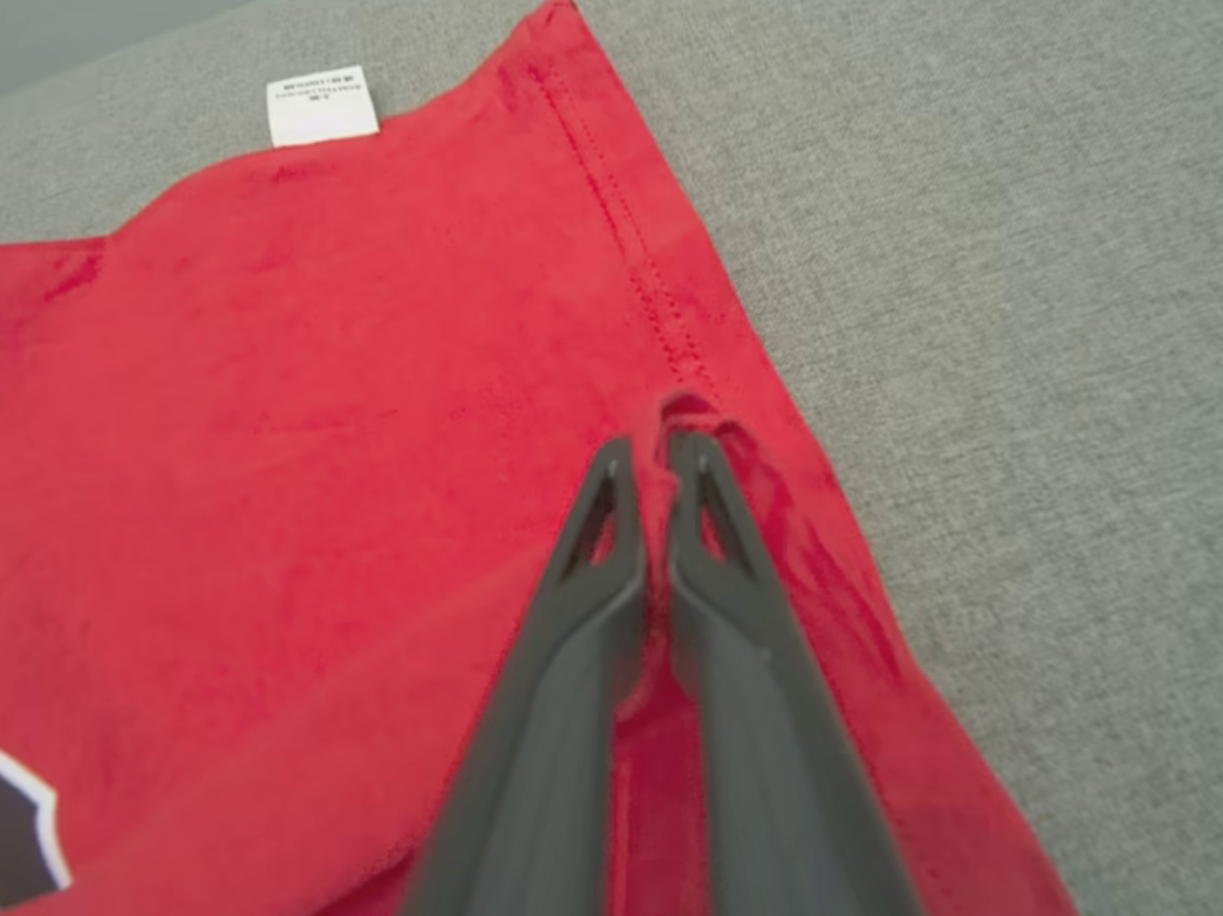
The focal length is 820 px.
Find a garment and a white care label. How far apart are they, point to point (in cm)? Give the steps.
Garment: at (55, 555), depth ≈ 16.0 cm
White care label: at (320, 108), depth ≈ 21.2 cm
Difference across the image ≈ 11.1 cm
Depth difference = 21.2 - 16.0 = 5.2 cm
Distance = √(difference across the image² + depth difference²) = √(11.1² + 5.2²) = 12.3 cm
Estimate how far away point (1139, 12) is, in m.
0.194
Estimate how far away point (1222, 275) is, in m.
0.156
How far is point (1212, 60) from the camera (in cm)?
18.3
